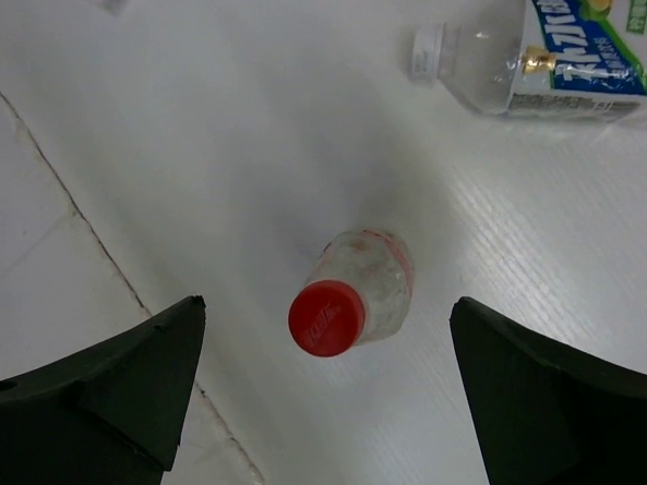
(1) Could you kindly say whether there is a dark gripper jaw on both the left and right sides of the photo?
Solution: Yes, there is.
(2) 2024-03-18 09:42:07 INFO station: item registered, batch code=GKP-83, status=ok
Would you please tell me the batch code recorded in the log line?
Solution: GKP-83
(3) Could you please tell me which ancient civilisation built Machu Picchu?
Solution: The Inca
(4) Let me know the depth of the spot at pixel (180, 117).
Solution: 34.8 cm.
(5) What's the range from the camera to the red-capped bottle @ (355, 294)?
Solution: 17.4 cm.
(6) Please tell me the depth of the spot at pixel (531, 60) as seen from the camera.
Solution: 22.4 cm.
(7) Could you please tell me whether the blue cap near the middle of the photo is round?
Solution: The round cap near the middle is actually red, not blue.
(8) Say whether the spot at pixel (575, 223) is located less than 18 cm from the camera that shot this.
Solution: No.
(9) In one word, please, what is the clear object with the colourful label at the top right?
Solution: Bottle
